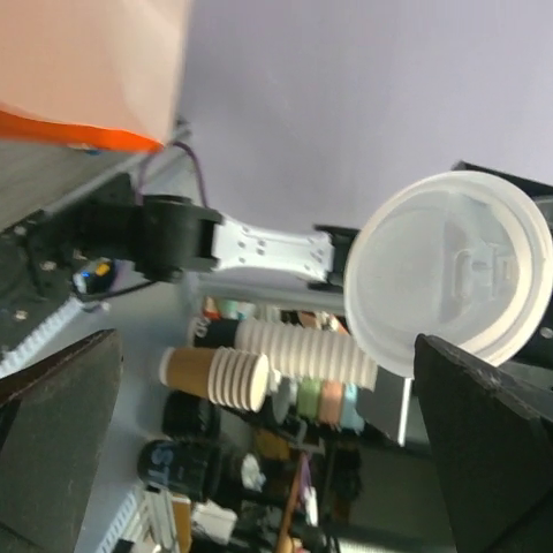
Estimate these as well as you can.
**Question:** Does aligning the hand with the white lid near x=452, y=256 involve moving right?
**Answer:** Yep

**Question:** What's the camera's distance to the white lid near x=452, y=256? Answer in inches. Round it.
**Answer:** 9 inches

